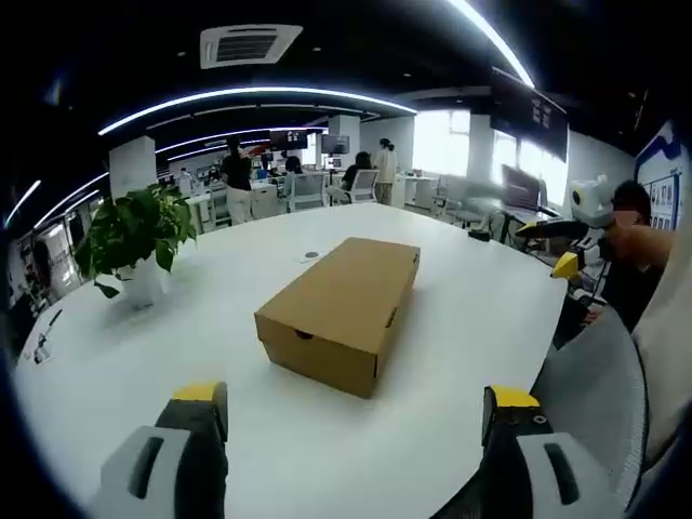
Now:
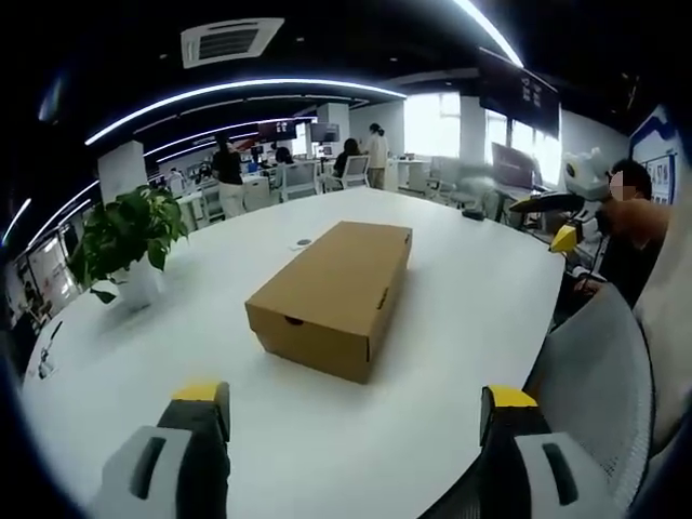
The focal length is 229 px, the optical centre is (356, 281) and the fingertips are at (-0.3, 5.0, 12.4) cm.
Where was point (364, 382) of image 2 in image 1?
[368, 397]
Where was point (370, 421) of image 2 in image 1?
[373, 434]
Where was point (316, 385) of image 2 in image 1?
[320, 398]
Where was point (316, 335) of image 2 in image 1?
[324, 350]
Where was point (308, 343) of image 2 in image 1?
[316, 357]
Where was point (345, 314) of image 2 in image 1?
[355, 330]
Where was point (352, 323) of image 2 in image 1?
[360, 340]
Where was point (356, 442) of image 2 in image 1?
[358, 455]
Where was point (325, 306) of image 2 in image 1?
[336, 322]
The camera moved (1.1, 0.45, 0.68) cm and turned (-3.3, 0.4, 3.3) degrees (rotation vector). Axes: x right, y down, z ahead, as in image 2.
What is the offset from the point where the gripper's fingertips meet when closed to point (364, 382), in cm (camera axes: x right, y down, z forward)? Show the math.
Same point in image 1: (368, 397)
Lens distortion: small
Without the rotation = (368, 397) rotated by (3.3, -0.4, -3.3) degrees = (372, 380)
Disparity in x = 372 - 364 = 8 px, too small to triangulate
Depth by eye: about 25.6 cm
Right of the camera: about 1.0 cm
Down from the camera: about 12.2 cm
Offset = (right, down, depth) - fingertips = (1.0, 12.2, 25.6) - (-0.3, 5.0, 12.4) = (1.3, 7.2, 13.2) cm
Is that point where the fingertips would close? no
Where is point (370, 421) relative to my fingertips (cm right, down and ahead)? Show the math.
Same point in image 1: (373, 434)
Lens distortion: too large to triangulate
Depth by eye: about 21.5 cm
Right of the camera: about 1.5 cm
Down from the camera: about 15.2 cm
Offset = (right, down, depth) - fingertips = (1.5, 15.2, 21.5) - (-0.3, 5.0, 12.4) = (1.8, 10.2, 9.1) cm
Is that point where the fingertips would close? no
